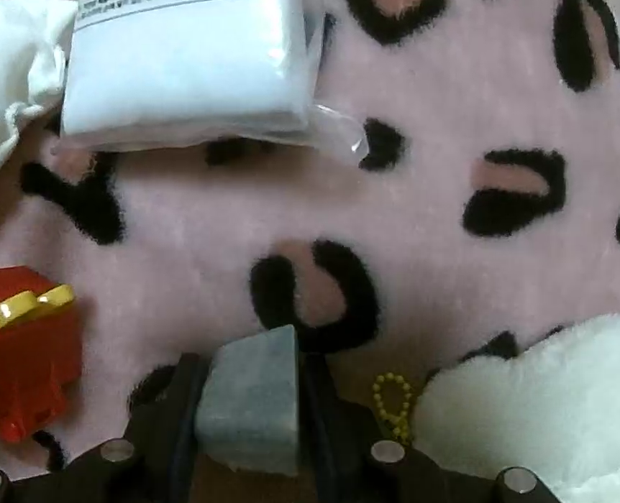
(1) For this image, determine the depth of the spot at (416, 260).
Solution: Roughly 11.3 cm.
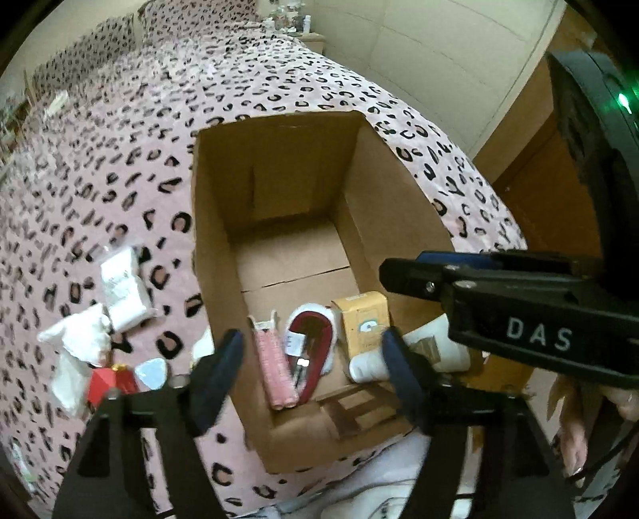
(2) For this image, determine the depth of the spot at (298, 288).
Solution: Roughly 27.9 cm.
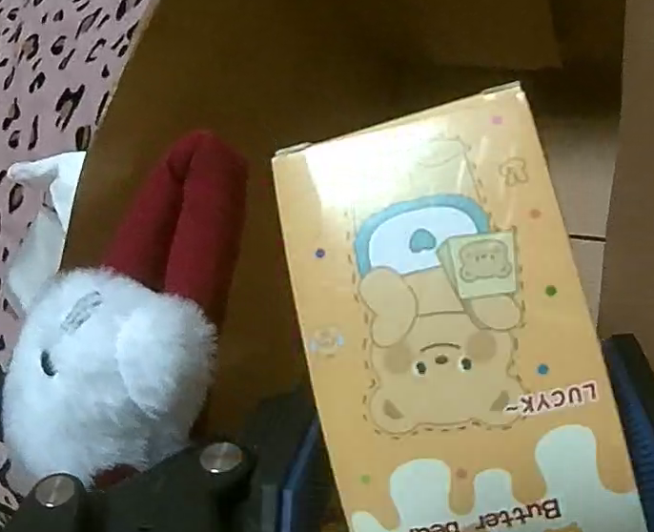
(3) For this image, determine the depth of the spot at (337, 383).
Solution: Roughly 9.3 cm.
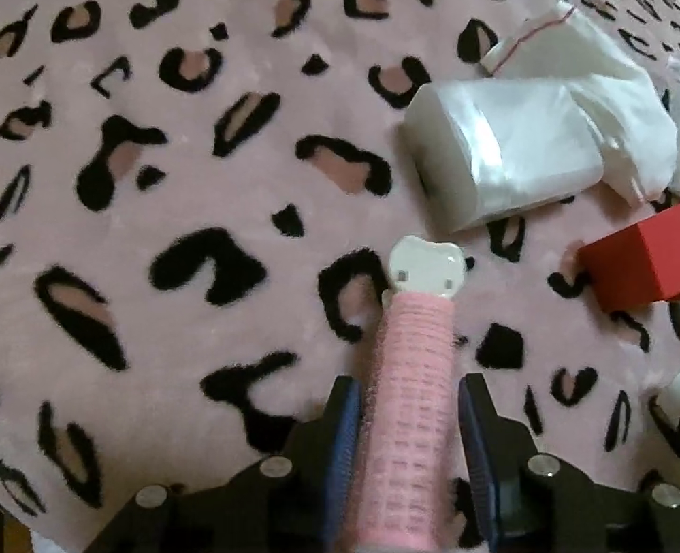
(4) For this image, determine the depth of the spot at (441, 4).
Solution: Roughly 21.2 cm.
